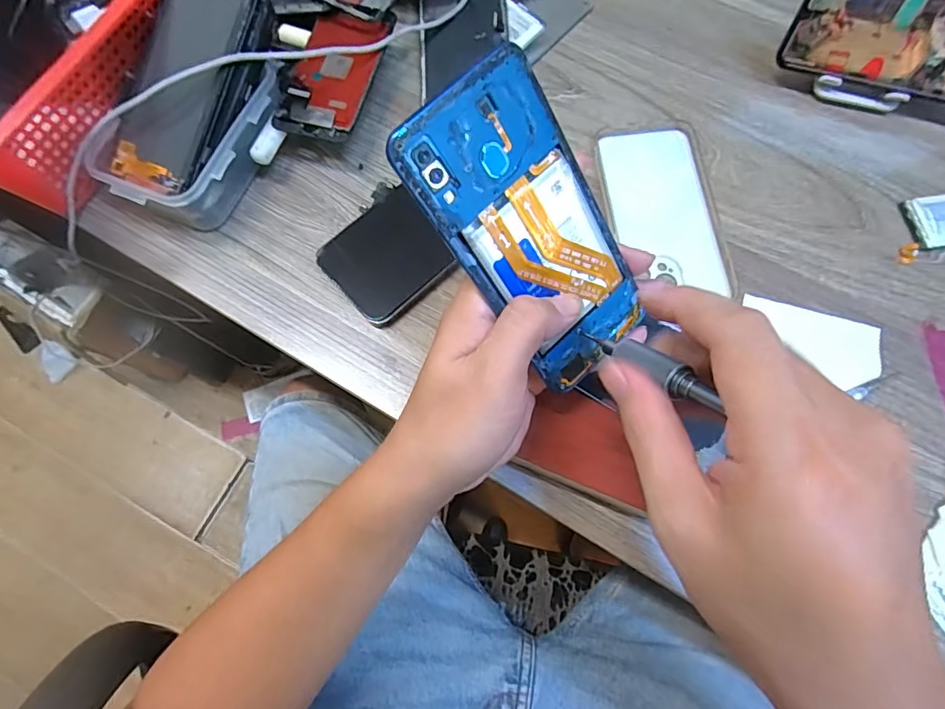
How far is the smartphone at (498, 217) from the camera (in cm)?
23.6
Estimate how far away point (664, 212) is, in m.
0.378
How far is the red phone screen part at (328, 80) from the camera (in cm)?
39.5
